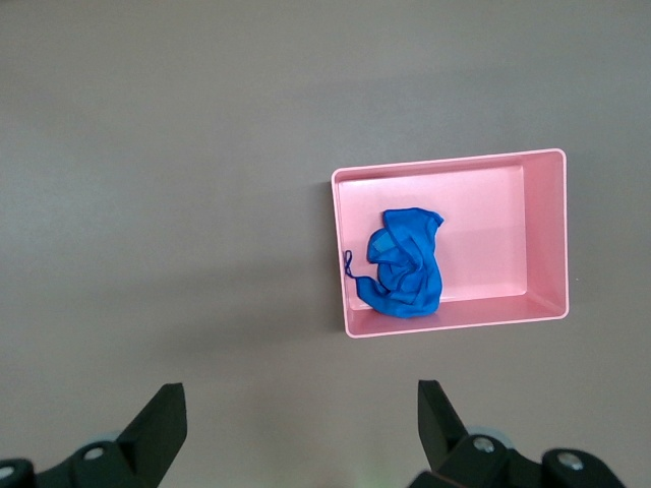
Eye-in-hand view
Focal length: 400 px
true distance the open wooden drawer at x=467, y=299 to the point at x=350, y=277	No open wooden drawer in view
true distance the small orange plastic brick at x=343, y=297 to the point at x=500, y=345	No small orange plastic brick visible
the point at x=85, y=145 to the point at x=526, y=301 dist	76.0 centimetres
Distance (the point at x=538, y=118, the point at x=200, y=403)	74.3 centimetres
